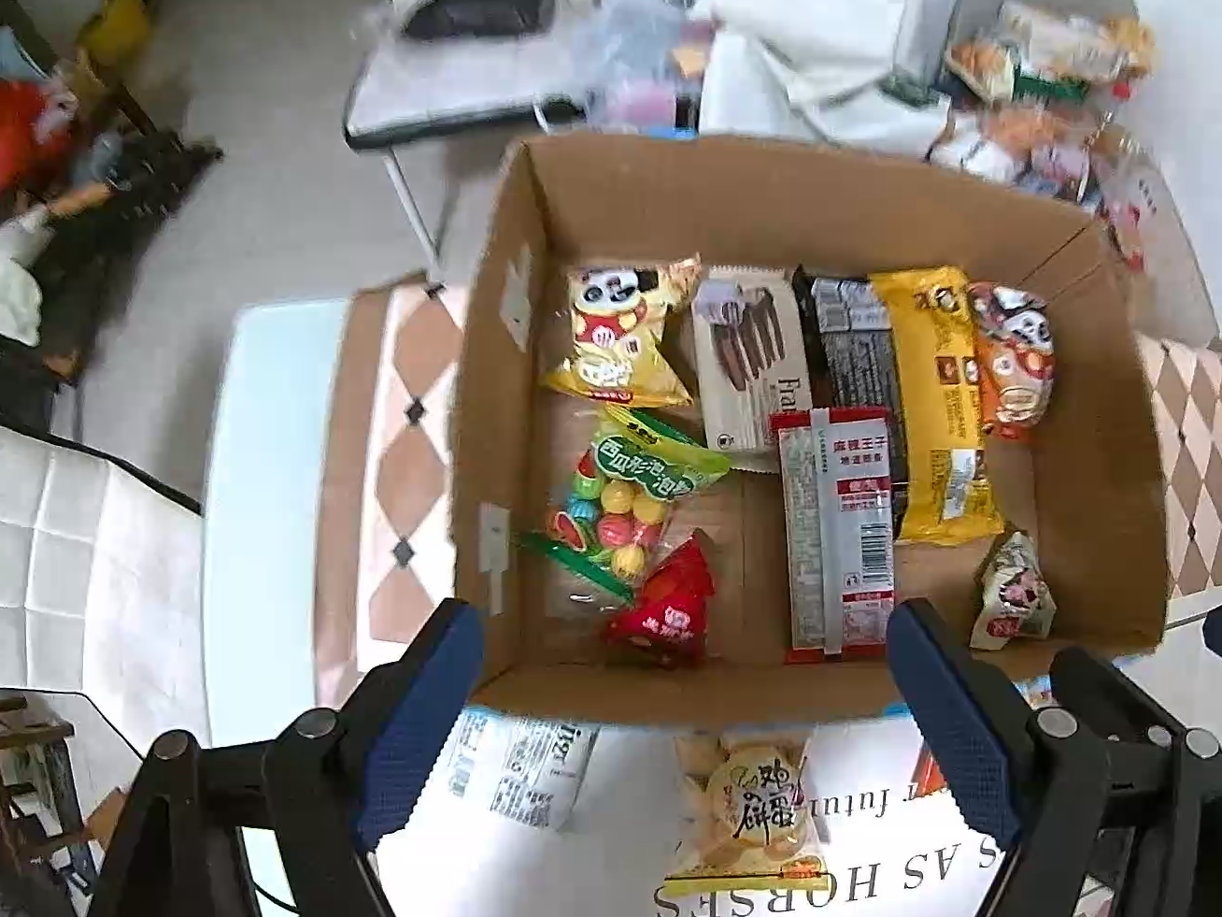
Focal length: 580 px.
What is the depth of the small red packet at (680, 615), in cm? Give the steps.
Physical size ~ 3.9 cm
Endpoints: (644, 583), (705, 638)
Apparent size = sqrt((705 - 644)**2 + (638 - 583)**2) = 82 px
Distance = focal length * physical size / apparent size = 580 * 3.9 / 82 = 27.6 cm
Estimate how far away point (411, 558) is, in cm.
29.0
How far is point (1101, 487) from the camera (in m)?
0.260
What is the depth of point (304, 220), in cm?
107.6
